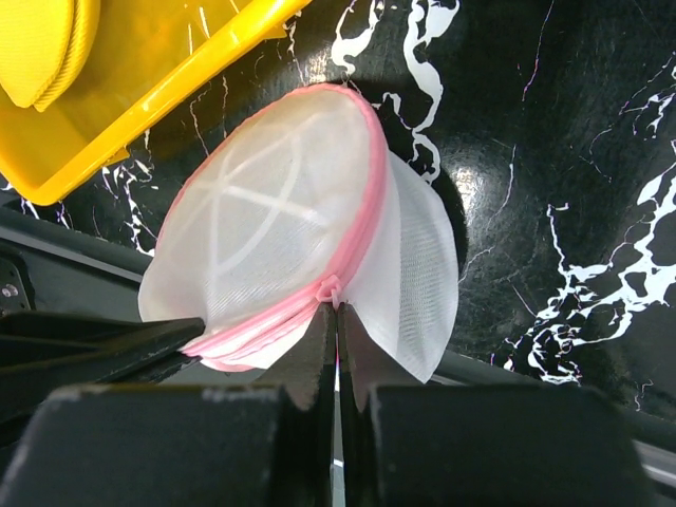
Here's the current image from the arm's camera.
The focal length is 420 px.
Comparing point <575, 405> with point <575, 229>, the nearer to the camera is point <575, 405>.
The direct distance between point <576, 312> and point <275, 121> works out to 0.208 m.
Point <533, 60> has a depth from the camera of 0.199 m.
Between point <644, 128> and point <576, 312>, the one closer to the camera is point <644, 128>.
The range from the camera to point <545, 43> is 0.195 m.
Point <575, 229> and point <545, 43> are 0.099 m apart.
In camera coordinates, point <275, 121> has a depth of 0.204 m.
